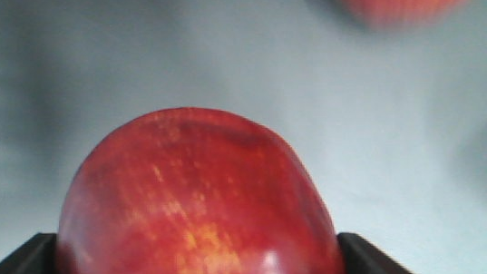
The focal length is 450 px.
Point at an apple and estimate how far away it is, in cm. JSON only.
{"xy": [199, 264], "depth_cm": 8.8}
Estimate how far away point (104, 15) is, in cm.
26.3
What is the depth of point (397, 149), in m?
0.25
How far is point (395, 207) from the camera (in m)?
0.25
